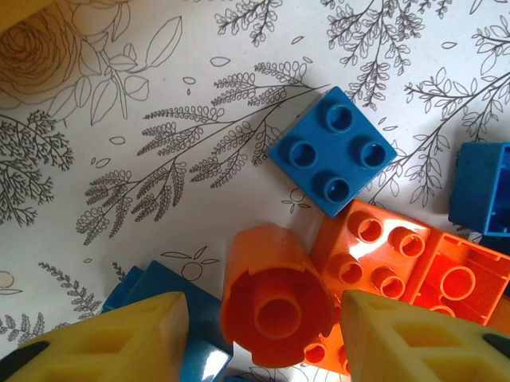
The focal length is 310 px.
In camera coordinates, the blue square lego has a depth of 0.10m.
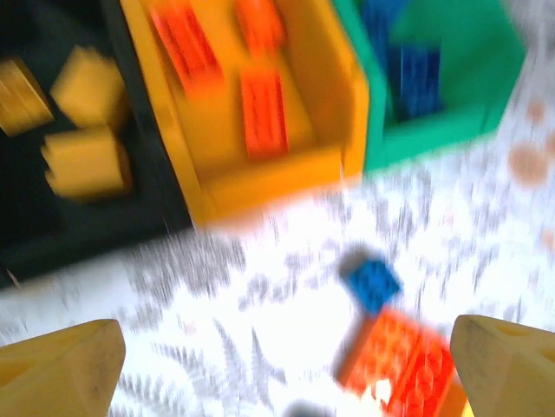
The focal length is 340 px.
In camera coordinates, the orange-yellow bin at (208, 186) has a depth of 0.20m.
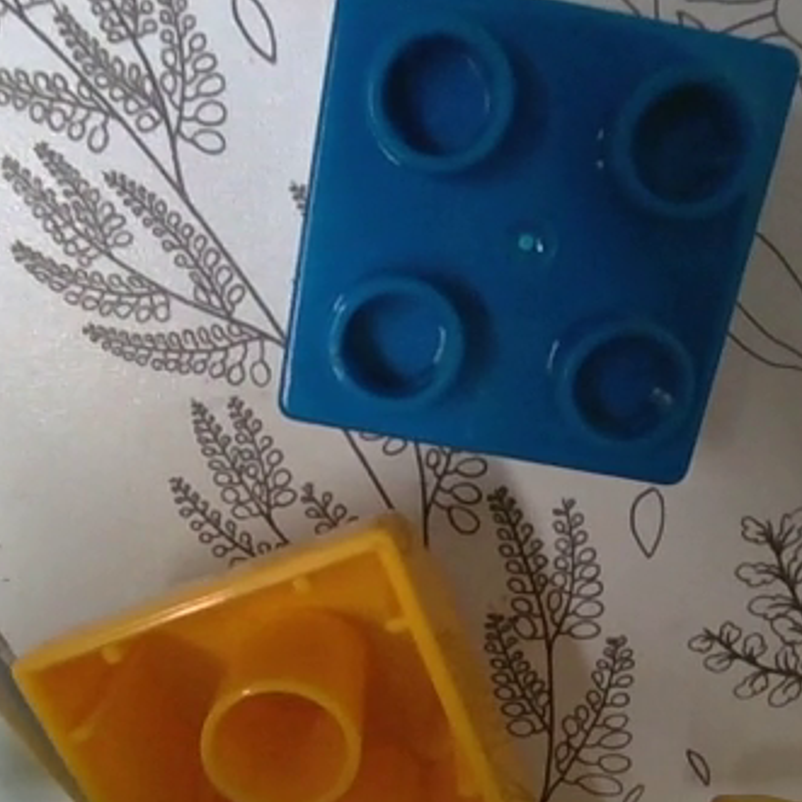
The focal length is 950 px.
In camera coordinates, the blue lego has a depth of 0.07m.
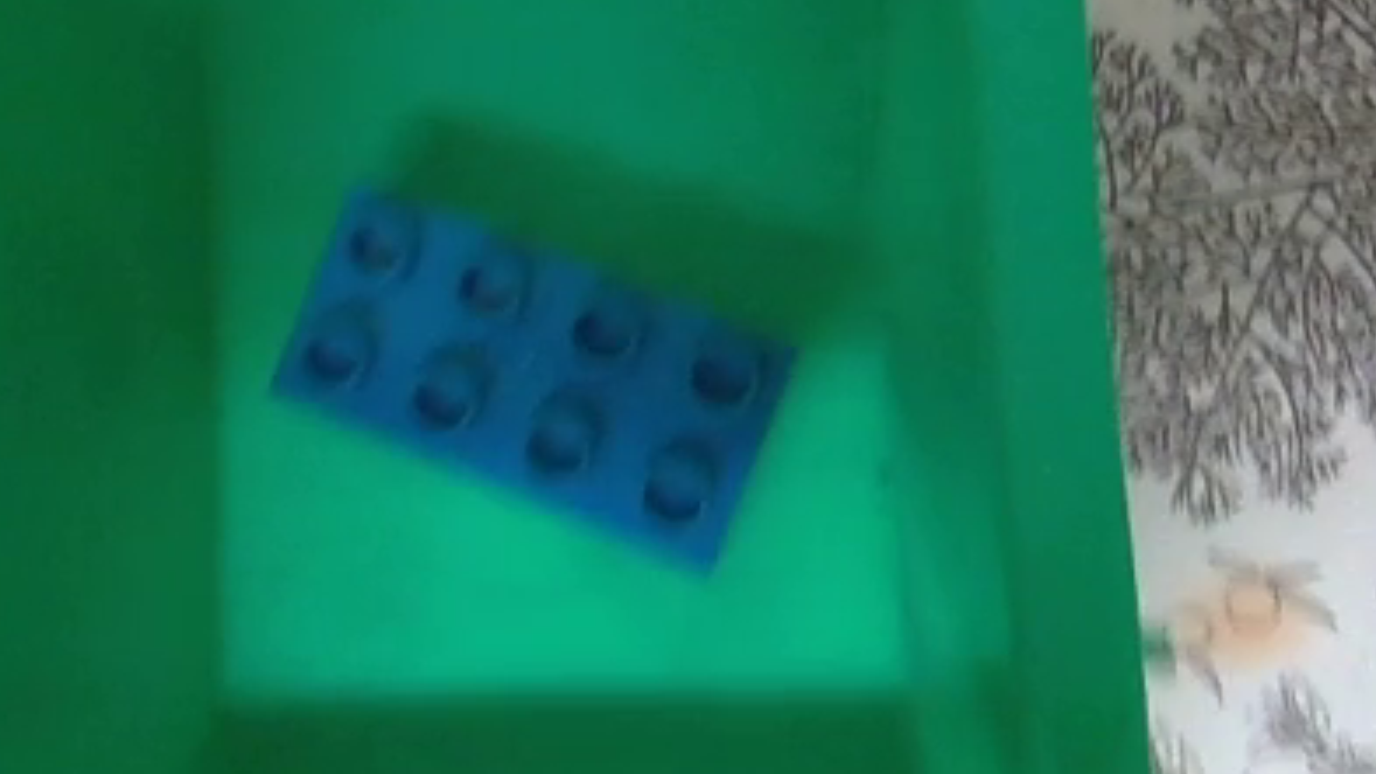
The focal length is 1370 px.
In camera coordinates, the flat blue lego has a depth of 0.18m.
